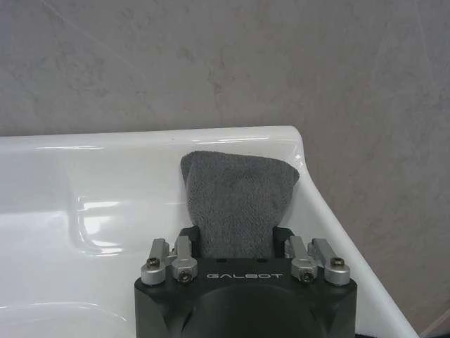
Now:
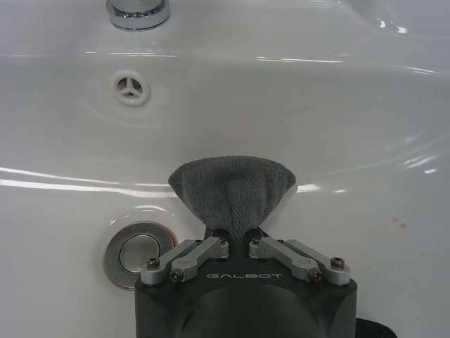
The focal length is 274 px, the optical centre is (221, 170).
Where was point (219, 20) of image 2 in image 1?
out of view
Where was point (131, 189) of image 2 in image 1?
out of view
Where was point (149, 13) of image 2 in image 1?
out of view
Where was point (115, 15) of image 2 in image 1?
out of view
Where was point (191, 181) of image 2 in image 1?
moved
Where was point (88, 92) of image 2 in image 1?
out of view
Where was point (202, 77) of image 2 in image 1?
out of view
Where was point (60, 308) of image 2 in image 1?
out of view
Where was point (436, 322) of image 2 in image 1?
out of view
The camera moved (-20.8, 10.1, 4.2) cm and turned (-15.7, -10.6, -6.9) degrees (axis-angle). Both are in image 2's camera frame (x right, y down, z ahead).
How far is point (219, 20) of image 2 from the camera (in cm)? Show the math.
Match in image 1: out of view, so can't triangulate
Estimated depth ≈ 21.3 cm
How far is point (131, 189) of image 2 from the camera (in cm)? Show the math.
Match in image 1: out of view, so can't triangulate
Estimated depth ≈ 25.1 cm
